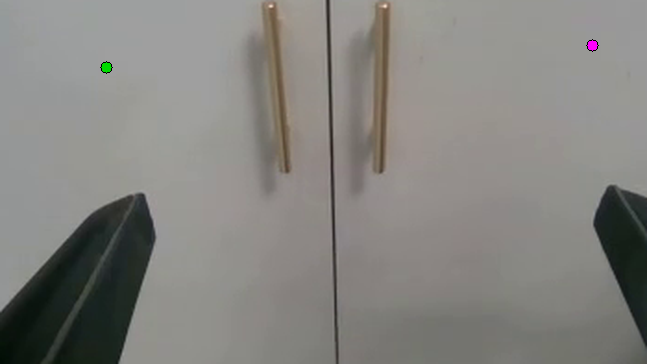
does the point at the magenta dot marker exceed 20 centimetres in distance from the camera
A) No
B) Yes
B)
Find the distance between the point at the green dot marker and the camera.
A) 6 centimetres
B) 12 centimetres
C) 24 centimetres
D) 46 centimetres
D)
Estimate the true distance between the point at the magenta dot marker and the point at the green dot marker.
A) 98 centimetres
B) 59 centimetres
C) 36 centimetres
C)
